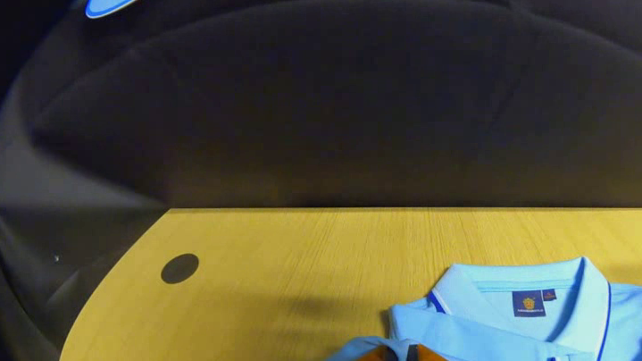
Q1. Judge whether point 284,224 lies more than 21 in away from the camera. Return a boolean.
A1. false

Q2. Taking depth into account, what's the distance between point 224,196 and point 284,224?
A2. 3.5 in

Q3. Identify the one closer to the camera: point 565,127 or point 527,171.
A3. point 565,127

Q4. Tell me how far into the scene point 626,147 sits, measured from the camera.
A4. 6.7 in

Q5. Camera-to-point 544,297 range?
A5. 6.3 in

